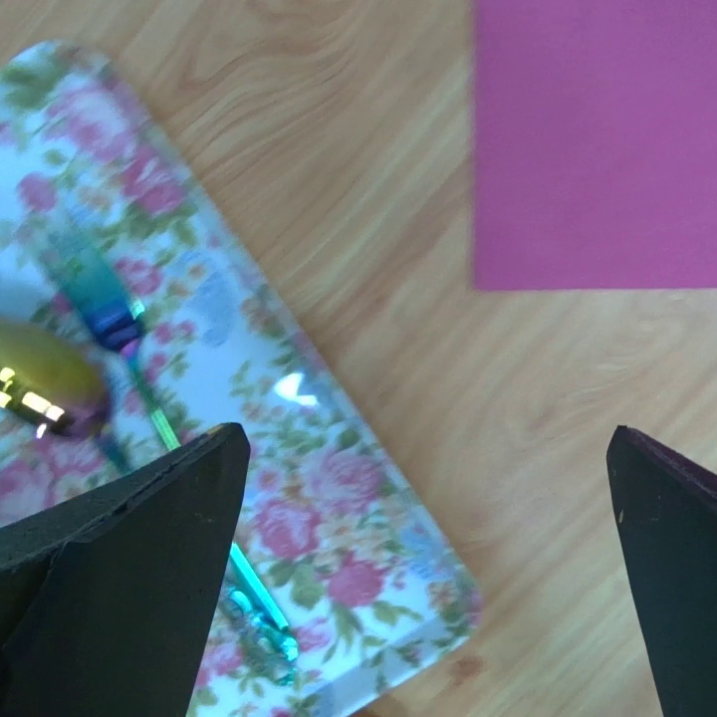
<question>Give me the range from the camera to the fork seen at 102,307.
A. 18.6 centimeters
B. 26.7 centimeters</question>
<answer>B</answer>
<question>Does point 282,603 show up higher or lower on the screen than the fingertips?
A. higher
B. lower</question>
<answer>B</answer>
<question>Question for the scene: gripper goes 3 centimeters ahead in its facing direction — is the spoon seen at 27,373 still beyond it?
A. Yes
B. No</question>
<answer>A</answer>
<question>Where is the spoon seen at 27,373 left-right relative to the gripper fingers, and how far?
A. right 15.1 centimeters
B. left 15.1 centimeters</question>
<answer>B</answer>
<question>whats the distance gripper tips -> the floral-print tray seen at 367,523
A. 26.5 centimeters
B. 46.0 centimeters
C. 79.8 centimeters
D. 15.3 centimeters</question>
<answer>D</answer>
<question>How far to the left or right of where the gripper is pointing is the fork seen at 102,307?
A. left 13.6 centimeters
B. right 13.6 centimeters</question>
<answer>A</answer>
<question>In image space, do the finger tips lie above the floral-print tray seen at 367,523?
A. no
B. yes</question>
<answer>B</answer>
